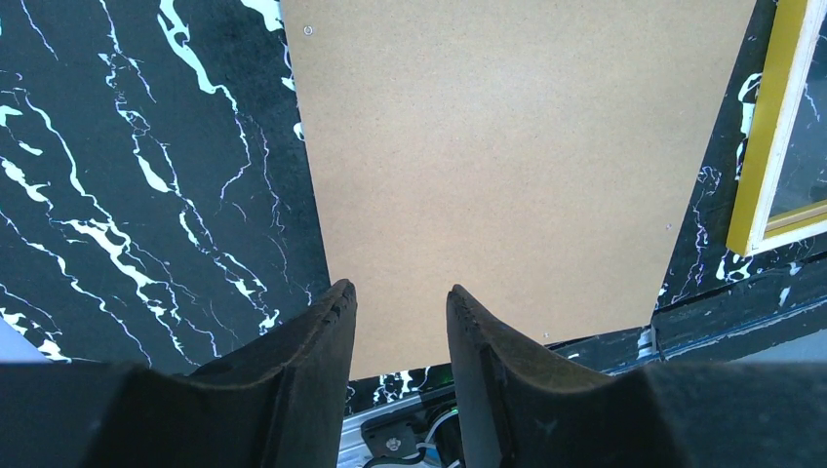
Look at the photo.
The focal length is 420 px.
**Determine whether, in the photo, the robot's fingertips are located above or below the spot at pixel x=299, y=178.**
Below.

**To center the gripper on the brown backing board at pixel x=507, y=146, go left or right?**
Right.

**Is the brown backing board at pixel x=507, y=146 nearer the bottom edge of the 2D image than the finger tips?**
No.

